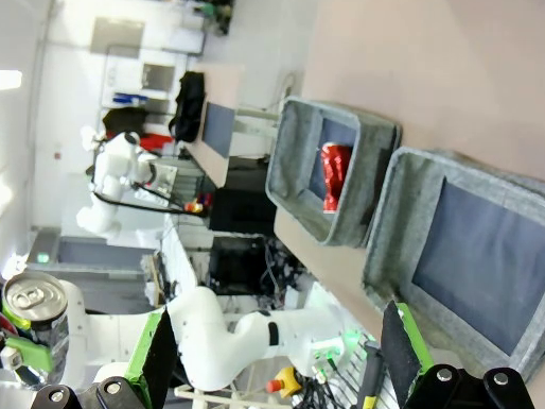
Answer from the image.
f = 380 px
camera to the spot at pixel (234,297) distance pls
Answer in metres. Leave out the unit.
3.039
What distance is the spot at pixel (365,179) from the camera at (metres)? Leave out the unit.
0.598
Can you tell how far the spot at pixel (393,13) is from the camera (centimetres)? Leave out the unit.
61.3
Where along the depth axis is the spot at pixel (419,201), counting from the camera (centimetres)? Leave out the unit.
53.5
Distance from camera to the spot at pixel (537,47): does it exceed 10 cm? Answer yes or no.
Yes.
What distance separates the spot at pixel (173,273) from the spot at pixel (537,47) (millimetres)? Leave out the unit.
2250
